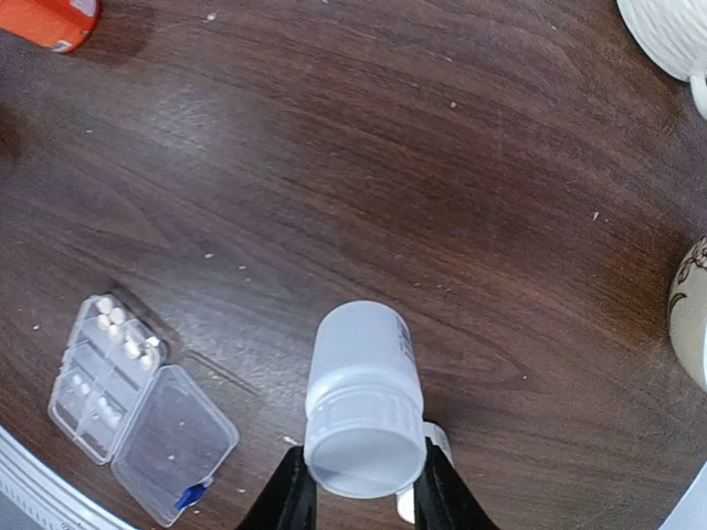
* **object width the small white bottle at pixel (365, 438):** 3.0 centimeters
